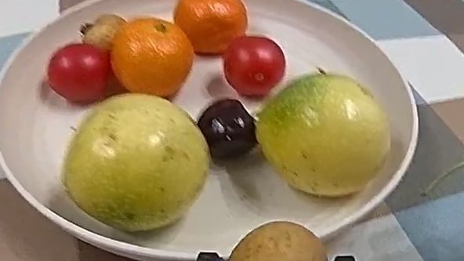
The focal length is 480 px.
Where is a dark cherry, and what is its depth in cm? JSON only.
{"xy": [225, 121], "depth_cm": 22.9}
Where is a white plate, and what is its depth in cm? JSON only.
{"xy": [34, 125], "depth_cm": 23.8}
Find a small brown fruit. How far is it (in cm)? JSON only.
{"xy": [99, 33], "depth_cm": 26.9}
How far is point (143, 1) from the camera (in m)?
0.316
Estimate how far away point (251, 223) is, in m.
0.218
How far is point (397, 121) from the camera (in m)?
0.250
